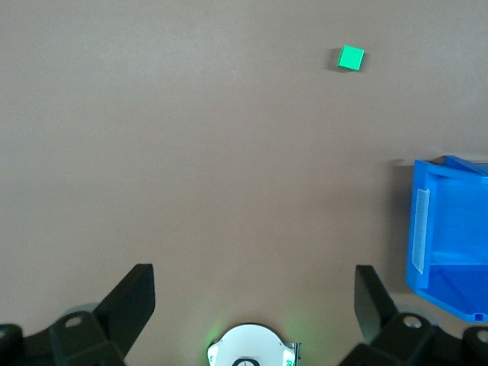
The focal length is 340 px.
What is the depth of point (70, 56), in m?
0.634
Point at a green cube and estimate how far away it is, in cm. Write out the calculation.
Location: (351, 56)
Endpoints: (340, 55), (361, 61)
Apparent span = sqrt((361 - 340)**2 + (61 - 55)**2) = 22 px
Physical span ~ 3.8 cm
Distance = focal length * physical span / apparent span = 340 * 3.8 / 22 = 58.7 cm
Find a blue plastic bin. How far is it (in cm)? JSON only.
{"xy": [482, 255], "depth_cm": 67.1}
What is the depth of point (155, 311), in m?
0.731
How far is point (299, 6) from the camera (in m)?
0.600
